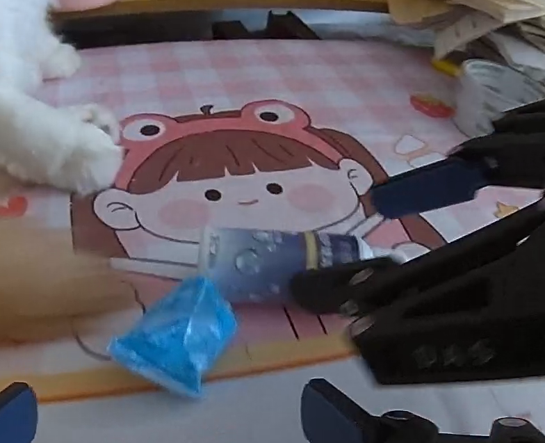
Measured from the camera, the spot at pixel 91,147 is 27.9 centimeters away.
The spot at pixel 261,368 appears at a camera distance of 21.0 centimeters.
The z-distance from the camera to the spot at pixel 399,92 is 43.0 centimeters.
The spot at pixel 134,388 lies at roughly 19.4 centimeters from the camera.
